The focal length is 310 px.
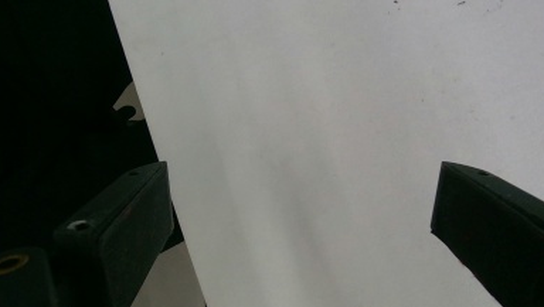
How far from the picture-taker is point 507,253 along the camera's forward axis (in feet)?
0.23

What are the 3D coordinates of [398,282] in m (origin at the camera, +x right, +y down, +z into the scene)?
(0.077, 0.078, 0.184)

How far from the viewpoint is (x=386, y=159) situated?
7.61 inches

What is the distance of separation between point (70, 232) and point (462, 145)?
20.5cm

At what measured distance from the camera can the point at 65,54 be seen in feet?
1.16

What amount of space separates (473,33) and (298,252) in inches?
7.06

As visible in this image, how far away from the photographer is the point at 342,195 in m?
0.19

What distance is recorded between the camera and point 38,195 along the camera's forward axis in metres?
0.30

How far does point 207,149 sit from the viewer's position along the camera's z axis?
208 mm

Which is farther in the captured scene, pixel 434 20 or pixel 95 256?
pixel 434 20

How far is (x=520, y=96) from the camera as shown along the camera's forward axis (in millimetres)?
188

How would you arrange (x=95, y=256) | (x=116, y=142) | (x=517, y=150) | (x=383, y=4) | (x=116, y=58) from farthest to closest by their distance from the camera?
(x=116, y=58)
(x=116, y=142)
(x=383, y=4)
(x=517, y=150)
(x=95, y=256)

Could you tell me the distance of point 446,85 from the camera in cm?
19.4

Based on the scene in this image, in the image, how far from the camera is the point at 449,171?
0.290 feet

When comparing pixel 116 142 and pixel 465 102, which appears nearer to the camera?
pixel 465 102

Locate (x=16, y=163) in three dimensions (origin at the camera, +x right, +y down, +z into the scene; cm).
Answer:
(-25.7, 1.0, 30.7)

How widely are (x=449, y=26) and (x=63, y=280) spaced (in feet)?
0.77

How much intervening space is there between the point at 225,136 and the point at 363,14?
0.12m

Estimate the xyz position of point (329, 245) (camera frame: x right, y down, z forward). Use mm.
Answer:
(36, 58, 191)

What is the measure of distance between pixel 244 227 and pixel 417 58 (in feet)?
0.51

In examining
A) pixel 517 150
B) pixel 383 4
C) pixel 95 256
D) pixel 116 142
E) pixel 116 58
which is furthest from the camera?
pixel 116 58

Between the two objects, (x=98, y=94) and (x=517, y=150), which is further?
(x=98, y=94)

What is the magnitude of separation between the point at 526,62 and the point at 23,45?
17.88 inches
